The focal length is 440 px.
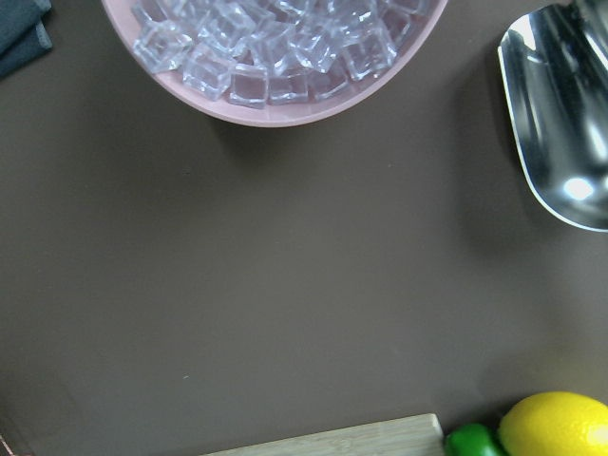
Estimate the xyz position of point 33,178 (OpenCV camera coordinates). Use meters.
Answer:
(-0.251, -0.045, 0.405)

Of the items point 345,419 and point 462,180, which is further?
point 345,419

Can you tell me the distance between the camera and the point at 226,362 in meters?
0.425

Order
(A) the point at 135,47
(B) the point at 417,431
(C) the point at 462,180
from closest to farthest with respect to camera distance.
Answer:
(A) the point at 135,47
(C) the point at 462,180
(B) the point at 417,431

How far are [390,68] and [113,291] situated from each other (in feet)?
1.104

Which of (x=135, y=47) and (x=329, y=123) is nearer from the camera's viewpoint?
(x=135, y=47)

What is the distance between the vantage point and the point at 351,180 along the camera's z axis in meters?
0.342

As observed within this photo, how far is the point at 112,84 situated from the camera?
0.358 metres

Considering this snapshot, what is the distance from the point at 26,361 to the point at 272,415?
0.285 meters

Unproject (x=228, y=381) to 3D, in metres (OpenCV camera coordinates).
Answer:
(-0.075, 0.152, 0.432)

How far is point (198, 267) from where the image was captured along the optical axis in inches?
15.65

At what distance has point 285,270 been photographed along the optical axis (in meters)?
0.379

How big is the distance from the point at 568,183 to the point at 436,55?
0.123m

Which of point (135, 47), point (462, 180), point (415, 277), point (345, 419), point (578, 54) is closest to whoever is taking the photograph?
point (135, 47)

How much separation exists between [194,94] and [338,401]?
301 mm

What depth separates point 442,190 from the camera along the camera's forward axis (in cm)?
33.0

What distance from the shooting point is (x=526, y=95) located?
0.286 m

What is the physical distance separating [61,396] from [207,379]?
0.622 ft

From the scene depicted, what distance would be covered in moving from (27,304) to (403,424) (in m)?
0.394

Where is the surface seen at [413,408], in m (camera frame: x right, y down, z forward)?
(0.097, 0.164, 0.394)

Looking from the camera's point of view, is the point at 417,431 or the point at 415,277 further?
the point at 417,431

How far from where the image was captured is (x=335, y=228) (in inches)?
14.05

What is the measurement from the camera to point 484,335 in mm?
359
